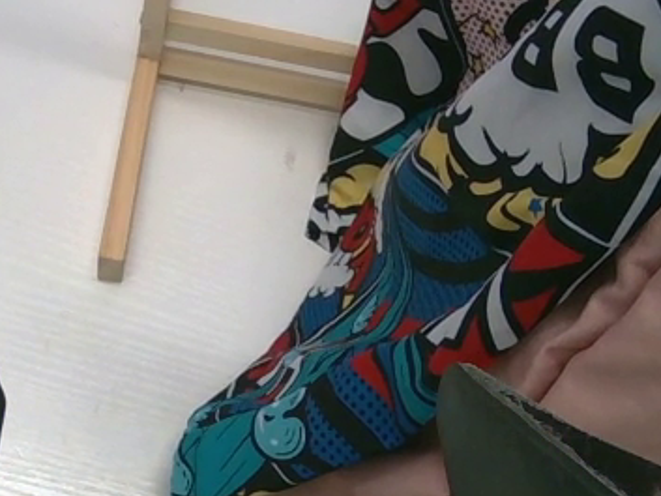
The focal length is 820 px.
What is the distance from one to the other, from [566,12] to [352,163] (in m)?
0.250

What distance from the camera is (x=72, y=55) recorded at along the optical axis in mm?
452

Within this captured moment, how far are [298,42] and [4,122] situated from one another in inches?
6.50

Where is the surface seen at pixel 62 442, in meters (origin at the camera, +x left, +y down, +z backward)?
(0.120, 0.087, -0.349)

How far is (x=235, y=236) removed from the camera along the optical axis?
0.425 meters

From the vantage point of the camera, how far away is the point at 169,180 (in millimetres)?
430

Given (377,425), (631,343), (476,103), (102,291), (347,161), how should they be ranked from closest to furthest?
(631,343) → (476,103) → (377,425) → (102,291) → (347,161)

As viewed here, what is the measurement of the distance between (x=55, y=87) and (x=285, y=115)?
13.0cm

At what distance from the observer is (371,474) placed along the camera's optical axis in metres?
0.280

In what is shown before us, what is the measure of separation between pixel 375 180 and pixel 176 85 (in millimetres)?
139

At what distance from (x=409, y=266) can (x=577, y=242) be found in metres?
0.086

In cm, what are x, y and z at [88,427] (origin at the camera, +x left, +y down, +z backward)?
(11.0, 8.1, -35.6)

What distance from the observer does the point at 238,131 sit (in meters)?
0.458

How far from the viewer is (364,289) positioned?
311 millimetres

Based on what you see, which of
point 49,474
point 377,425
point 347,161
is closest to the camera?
point 377,425

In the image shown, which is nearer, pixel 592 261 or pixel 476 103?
pixel 592 261

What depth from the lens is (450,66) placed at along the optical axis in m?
0.393

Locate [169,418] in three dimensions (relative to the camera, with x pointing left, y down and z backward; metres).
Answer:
(0.075, 0.079, -0.369)

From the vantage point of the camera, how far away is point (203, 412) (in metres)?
0.360

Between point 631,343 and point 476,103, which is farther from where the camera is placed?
point 476,103

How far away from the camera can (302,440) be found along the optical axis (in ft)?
0.931

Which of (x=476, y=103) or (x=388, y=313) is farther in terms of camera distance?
(x=388, y=313)

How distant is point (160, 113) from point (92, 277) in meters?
0.109
